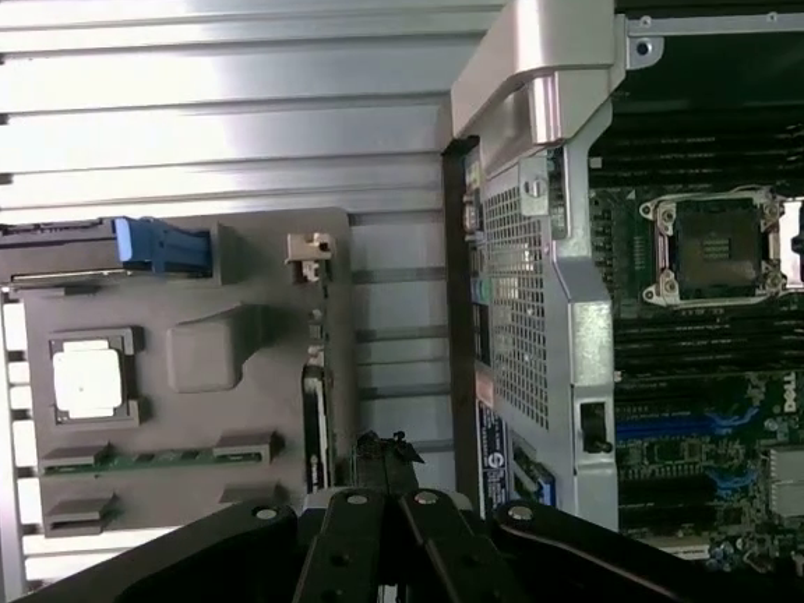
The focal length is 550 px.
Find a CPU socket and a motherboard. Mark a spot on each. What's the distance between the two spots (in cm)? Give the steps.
CPU socket: pixel (715, 239), depth ≈ 36.1 cm
Motherboard: pixel (697, 191), depth ≈ 36.0 cm
Offset in the image plane ≈ 3.4 cm
Depth offset = 36.1 - 36.0 = 0.1 cm
Total distance = √(offset in the image plane² + depth offset²) = √(3.4² + 0.1²) = 3.4 cm
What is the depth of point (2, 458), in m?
0.372
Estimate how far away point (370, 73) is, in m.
0.371
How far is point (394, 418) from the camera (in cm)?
38.1
